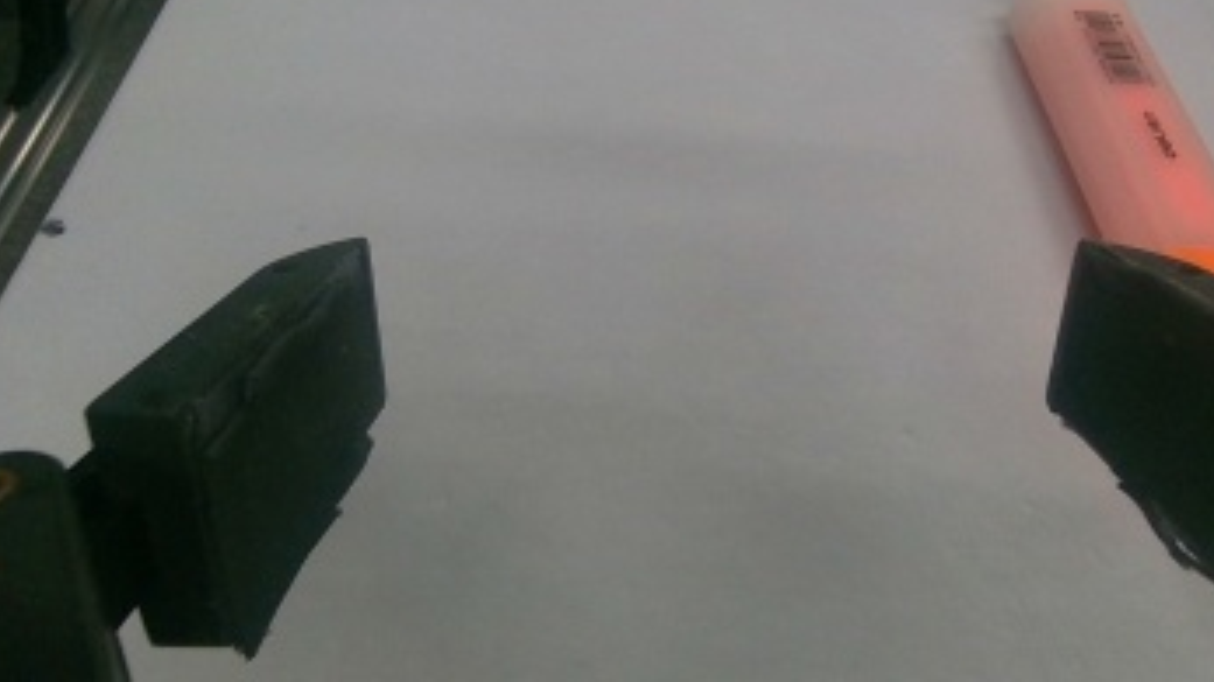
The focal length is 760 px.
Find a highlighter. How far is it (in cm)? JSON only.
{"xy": [1163, 208], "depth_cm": 14.0}
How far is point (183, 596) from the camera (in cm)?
6.1
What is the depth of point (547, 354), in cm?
13.2
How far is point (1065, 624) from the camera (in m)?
0.11
